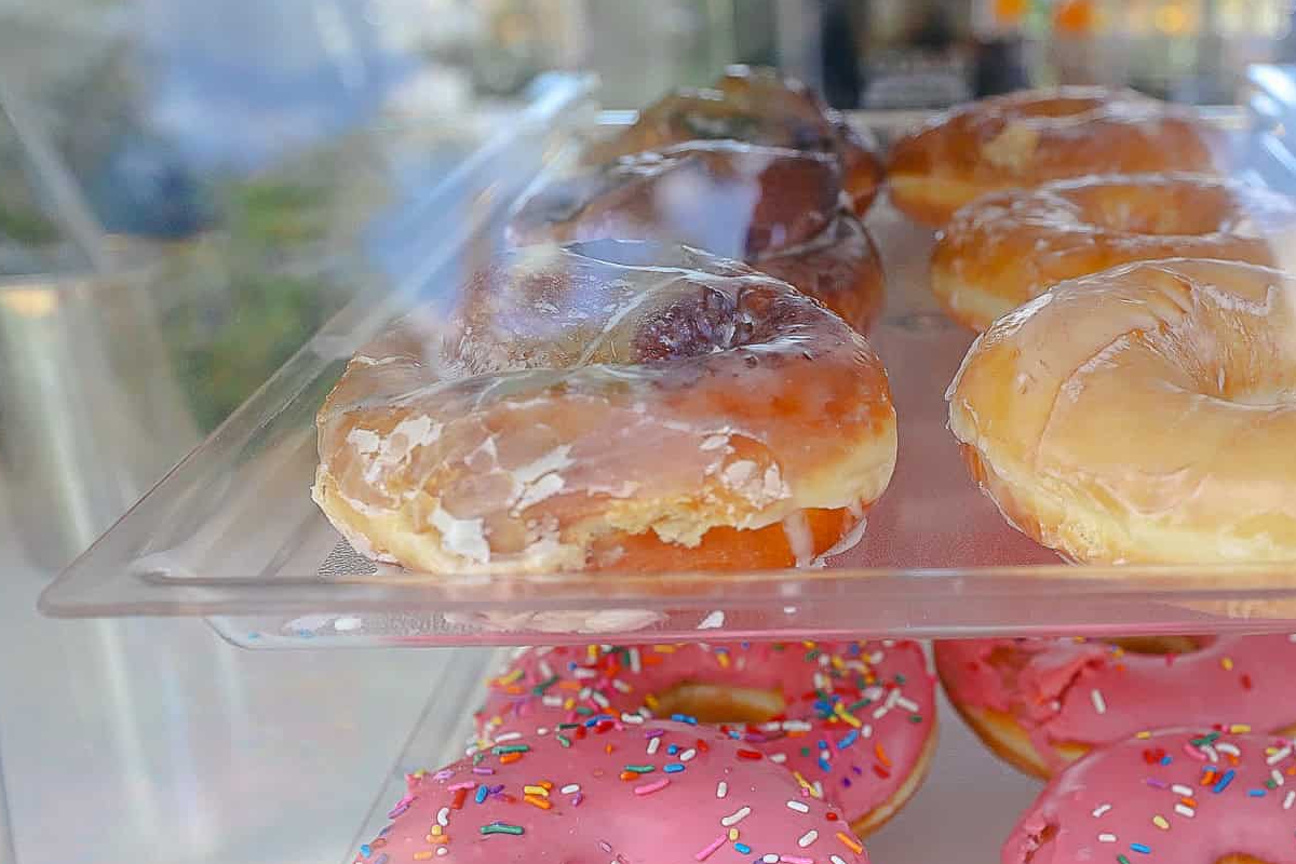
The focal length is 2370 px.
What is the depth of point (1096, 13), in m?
0.563
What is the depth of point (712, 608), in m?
0.342
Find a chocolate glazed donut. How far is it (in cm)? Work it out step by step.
Location: (725, 215)
Edges: (542, 188), (873, 242)
Span in pixels = √((873 - 542)² + (242 - 188)²) = 335 px
Real span ≈ 6.8 cm
Distance = focal length · real span / span in pixels = 2370 · 6.8 / 335 = 48.1 cm
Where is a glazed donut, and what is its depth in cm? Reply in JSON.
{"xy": [1252, 423], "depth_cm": 37.0}
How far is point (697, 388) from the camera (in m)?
0.368
